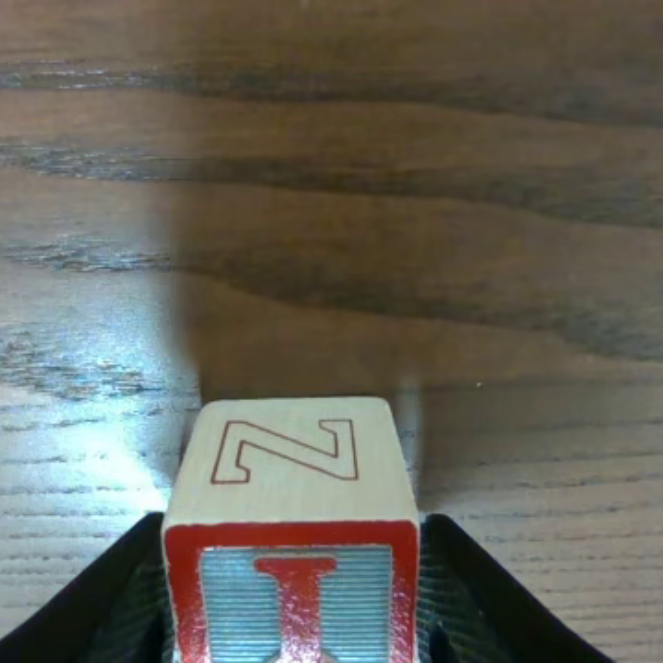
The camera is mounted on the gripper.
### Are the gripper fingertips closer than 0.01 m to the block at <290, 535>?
Nope

